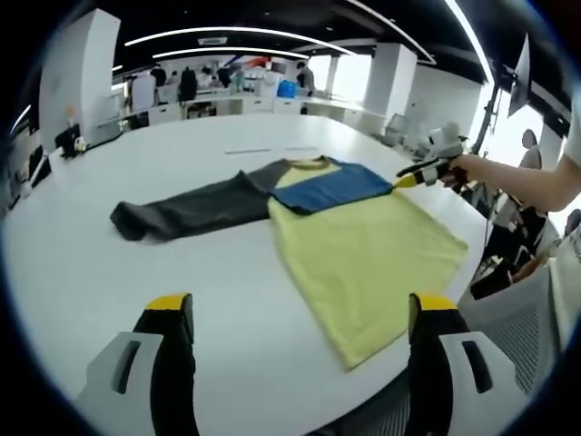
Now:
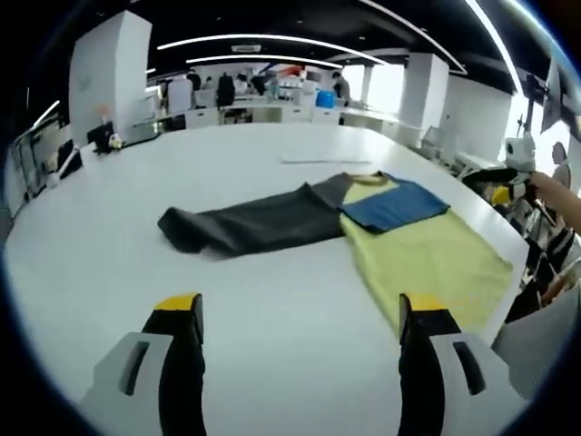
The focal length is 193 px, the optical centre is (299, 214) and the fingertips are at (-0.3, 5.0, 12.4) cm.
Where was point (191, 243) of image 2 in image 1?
[136, 232]
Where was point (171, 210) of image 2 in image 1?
[121, 204]
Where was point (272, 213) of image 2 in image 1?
[208, 200]
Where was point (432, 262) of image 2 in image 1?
[368, 242]
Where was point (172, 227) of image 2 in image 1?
[122, 219]
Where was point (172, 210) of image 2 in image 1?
[121, 204]
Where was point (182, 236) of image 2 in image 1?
[130, 226]
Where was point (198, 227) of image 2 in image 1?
[140, 217]
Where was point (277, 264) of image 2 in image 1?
[205, 247]
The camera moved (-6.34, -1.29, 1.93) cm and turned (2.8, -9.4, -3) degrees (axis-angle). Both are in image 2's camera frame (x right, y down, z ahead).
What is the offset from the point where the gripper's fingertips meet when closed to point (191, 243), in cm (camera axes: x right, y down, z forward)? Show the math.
Match in image 1: (136, 232)
Lens distortion: too large to triangulate
Depth by eye ≈ 23.2 cm
Right of the camera ≈ -14.7 cm
Down from the camera ≈ 4.0 cm
From the fingertips = (right, down, depth) − fingertips = (-14.7, 4.0, 23.2) − (-0.3, 5.0, 12.4) = (-14.4, -1.0, 10.8) cm
Would the fingertips close on that exact spot? no
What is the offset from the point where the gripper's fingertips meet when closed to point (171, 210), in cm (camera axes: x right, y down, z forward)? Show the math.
Match in image 1: (121, 204)
Lens distortion: too large to triangulate
Depth by eye ≈ 24.5 cm
Right of the camera ≈ -19.3 cm
Down from the camera ≈ -0.7 cm
From the fingertips = (right, down, depth) − fingertips = (-19.3, -0.7, 24.5) − (-0.3, 5.0, 12.4) = (-19.0, -5.7, 12.1) cm
Would the fingertips close on that exact spot? no
